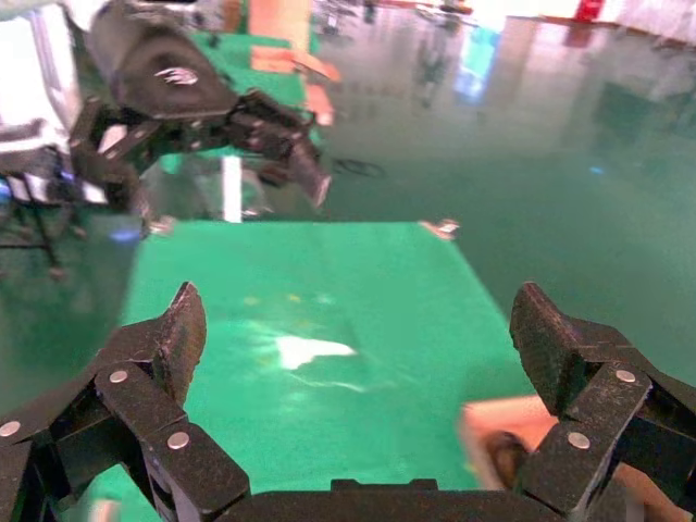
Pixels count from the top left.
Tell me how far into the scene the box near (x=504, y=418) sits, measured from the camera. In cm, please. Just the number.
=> 59.4
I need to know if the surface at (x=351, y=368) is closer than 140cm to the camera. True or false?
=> true
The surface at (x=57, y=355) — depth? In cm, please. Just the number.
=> 148.4
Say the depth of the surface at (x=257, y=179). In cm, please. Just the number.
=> 270.8
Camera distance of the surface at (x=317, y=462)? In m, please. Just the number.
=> 0.537
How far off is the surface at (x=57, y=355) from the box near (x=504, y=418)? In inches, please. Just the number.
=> 57.1
